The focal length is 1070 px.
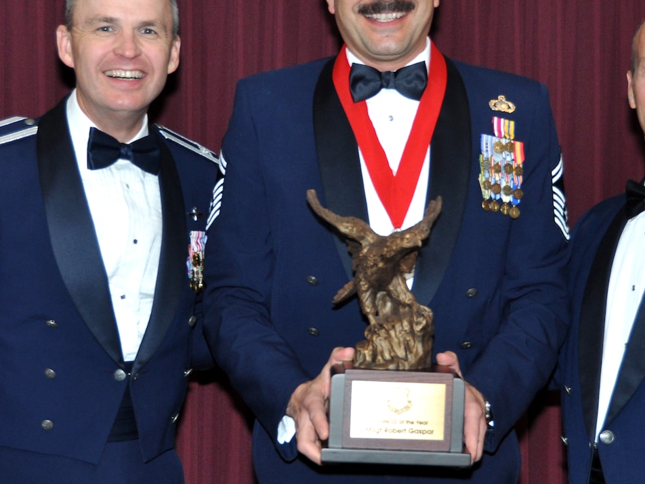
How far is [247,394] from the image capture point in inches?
88.3

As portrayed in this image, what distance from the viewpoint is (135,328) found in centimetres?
253

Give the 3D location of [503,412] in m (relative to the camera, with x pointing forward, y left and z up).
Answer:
(2.19, -0.38, -0.35)

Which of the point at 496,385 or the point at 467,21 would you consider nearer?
the point at 496,385

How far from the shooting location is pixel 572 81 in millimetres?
3550

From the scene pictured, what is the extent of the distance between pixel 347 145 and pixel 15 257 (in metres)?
0.80

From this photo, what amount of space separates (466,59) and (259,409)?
171 cm

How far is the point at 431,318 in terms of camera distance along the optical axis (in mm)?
2089

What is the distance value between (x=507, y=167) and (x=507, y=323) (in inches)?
13.8

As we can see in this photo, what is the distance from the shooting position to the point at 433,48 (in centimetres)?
252

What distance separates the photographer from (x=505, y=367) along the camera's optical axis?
2.22m

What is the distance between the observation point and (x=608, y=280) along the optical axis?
2.44m

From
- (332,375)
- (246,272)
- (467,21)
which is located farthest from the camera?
(467,21)

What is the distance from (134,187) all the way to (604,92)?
1.73m

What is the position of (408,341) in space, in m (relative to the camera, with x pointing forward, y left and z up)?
(2.06, -0.17, -0.19)

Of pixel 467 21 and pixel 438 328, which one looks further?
pixel 467 21

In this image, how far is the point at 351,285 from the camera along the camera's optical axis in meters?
2.17

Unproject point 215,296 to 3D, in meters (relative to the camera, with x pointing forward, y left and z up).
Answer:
(2.40, 0.24, -0.12)

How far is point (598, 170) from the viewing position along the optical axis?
11.6 feet

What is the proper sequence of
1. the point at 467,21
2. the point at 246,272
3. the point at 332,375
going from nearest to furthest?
the point at 332,375, the point at 246,272, the point at 467,21

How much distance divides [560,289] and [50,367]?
3.86 ft

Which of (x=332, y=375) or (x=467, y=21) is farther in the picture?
(x=467, y=21)

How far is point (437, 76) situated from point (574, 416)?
2.76 ft
